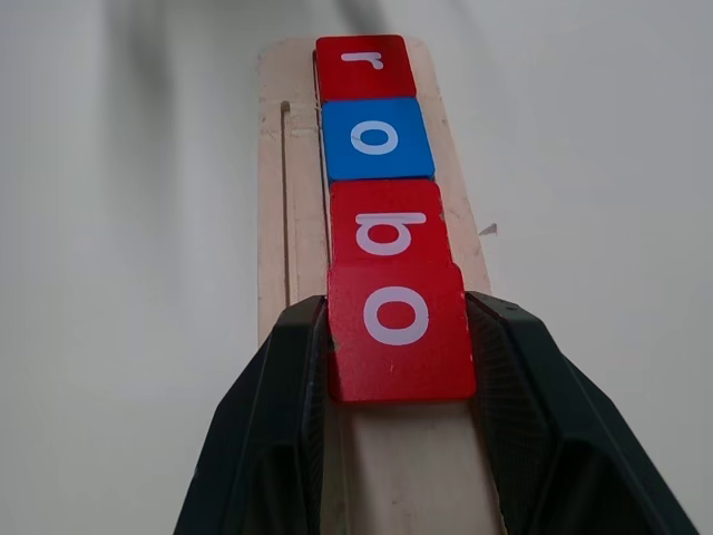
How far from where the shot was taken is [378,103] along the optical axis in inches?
5.35

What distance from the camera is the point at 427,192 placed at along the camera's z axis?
122 mm

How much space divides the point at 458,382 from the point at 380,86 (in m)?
0.097

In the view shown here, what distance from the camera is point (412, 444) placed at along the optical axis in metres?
0.094

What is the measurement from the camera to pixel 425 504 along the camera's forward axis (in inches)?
3.52

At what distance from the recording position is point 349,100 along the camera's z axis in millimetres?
136

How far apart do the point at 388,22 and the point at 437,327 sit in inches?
6.25

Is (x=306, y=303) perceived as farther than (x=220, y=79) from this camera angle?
No

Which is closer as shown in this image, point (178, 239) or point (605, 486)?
point (605, 486)

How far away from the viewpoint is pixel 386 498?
9.0 centimetres

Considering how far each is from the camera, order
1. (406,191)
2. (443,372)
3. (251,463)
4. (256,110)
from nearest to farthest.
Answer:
(251,463), (443,372), (406,191), (256,110)

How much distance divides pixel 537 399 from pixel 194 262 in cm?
11.3

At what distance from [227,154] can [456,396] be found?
12.1 cm

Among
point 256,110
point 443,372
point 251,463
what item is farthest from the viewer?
point 256,110

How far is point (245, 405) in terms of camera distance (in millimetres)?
65

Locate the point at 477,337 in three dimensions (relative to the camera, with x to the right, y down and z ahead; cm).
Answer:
(2.6, 1.4, 8.9)

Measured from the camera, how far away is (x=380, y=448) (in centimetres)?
9.4

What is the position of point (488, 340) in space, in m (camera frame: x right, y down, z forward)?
(0.026, 0.014, 0.084)

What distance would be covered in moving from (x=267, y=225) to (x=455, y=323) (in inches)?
2.37

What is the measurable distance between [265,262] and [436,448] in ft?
0.206

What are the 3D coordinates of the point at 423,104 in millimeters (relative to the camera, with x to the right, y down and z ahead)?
(25, -55, 150)

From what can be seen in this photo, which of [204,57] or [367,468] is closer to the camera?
[367,468]

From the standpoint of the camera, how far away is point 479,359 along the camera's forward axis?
0.088 metres
